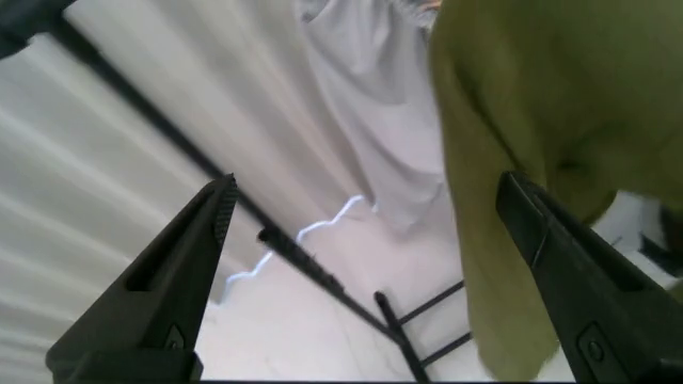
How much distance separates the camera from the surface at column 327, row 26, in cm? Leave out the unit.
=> 49.8
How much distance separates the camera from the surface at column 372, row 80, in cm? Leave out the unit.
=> 52.9
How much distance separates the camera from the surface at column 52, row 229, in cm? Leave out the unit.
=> 102.9
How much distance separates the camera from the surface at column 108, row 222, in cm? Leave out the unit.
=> 109.1
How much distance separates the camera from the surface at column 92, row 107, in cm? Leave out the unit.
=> 87.6
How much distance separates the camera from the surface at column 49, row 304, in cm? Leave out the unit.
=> 118.4
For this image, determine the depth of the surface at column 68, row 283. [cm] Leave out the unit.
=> 116.4
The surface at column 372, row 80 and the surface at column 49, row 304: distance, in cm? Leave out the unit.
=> 136.9
